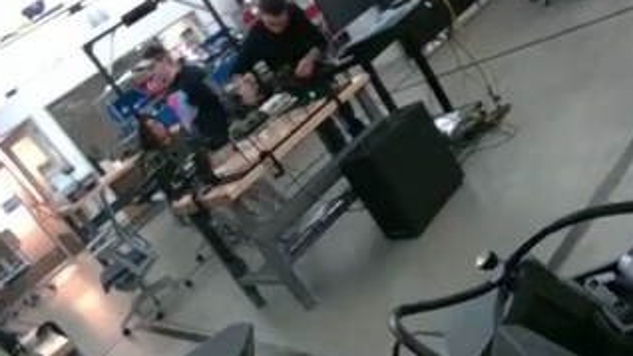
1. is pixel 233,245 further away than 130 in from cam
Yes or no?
Yes
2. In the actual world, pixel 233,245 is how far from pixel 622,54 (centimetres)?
About 281.6 cm
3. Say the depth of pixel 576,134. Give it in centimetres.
About 362.7 cm
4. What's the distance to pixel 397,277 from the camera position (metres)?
About 3.377 m
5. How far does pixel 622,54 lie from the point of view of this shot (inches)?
About 167.2 in
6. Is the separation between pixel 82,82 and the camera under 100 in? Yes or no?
No
